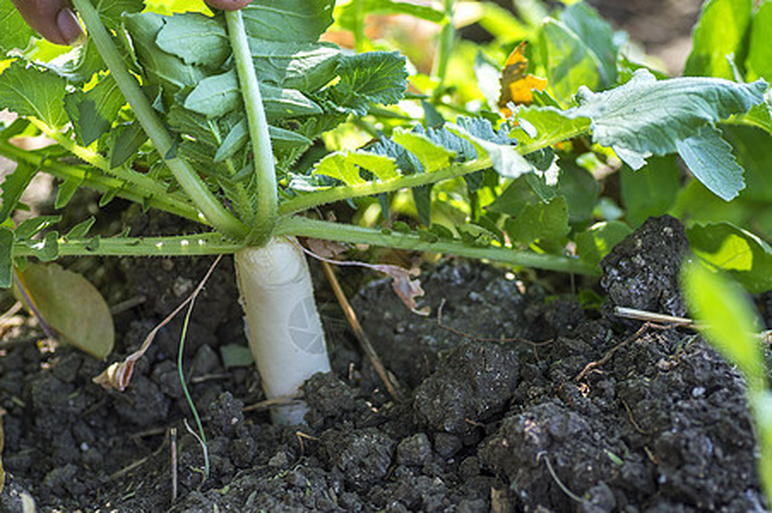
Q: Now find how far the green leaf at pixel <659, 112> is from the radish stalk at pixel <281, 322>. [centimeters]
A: approximately 23.9 cm
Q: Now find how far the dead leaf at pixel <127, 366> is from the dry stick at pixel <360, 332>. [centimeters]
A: approximately 14.3 cm
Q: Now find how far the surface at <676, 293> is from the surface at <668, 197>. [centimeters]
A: approximately 11.6 cm
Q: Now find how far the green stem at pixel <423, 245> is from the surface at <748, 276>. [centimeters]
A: approximately 18.5 cm
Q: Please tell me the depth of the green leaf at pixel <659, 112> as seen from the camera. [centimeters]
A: approximately 55.8 cm
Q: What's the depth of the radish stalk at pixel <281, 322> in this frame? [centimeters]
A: approximately 66.6 cm
